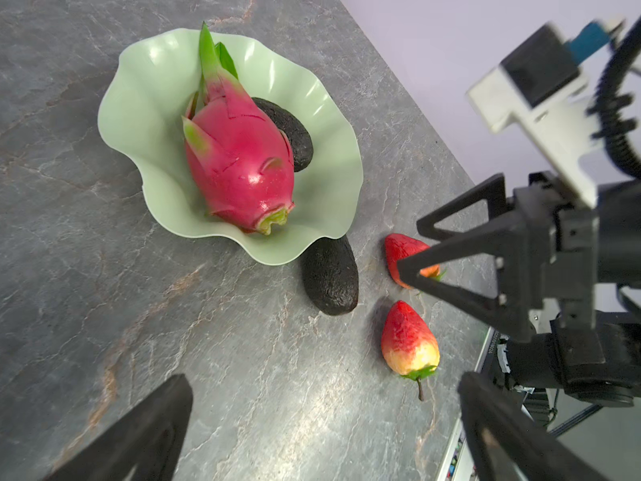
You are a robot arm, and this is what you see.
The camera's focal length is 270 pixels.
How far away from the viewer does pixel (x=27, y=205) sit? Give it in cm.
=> ~19.6 cm
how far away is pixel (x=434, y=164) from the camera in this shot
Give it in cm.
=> ~49.4 cm
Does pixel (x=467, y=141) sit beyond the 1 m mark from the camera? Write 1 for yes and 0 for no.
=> 0
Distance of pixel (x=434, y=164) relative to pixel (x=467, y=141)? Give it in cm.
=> ~11.6 cm
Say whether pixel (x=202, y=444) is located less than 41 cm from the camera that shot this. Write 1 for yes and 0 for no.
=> 1
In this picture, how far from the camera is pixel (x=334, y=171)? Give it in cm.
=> ~29.8 cm
